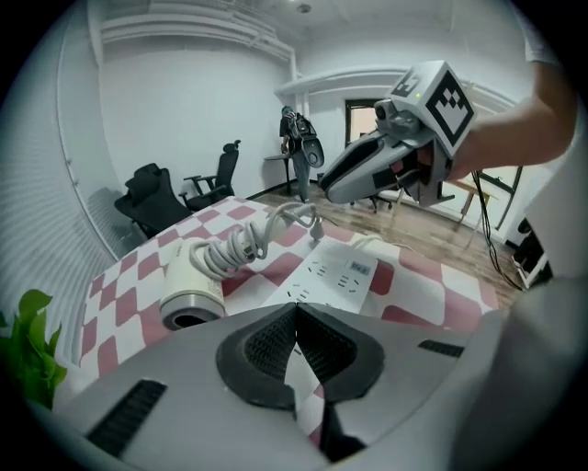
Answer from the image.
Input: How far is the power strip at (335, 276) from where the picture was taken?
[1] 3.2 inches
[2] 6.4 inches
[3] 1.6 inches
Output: 2
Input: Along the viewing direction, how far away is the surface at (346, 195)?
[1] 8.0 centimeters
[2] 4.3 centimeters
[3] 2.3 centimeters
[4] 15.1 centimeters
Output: 4
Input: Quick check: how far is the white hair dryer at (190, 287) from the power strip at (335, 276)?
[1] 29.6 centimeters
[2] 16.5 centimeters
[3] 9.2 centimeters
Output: 2
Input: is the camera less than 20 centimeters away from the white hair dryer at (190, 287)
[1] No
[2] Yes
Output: 2
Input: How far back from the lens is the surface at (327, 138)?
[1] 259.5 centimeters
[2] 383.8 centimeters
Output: 1
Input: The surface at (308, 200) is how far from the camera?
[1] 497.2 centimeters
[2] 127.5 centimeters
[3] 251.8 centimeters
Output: 3
